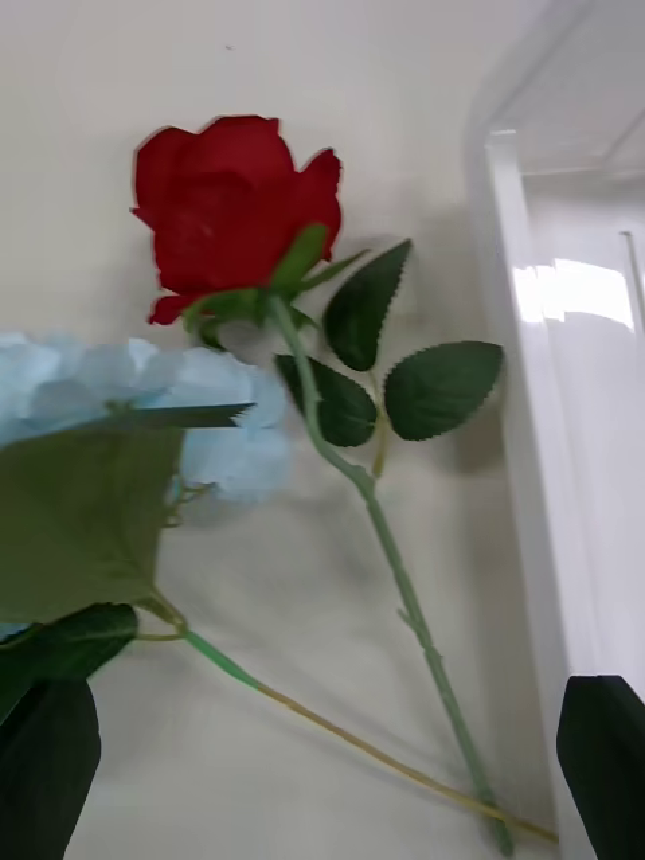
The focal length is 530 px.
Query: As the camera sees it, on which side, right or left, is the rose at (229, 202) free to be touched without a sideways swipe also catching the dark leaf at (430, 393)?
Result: left
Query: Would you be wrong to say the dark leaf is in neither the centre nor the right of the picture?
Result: yes
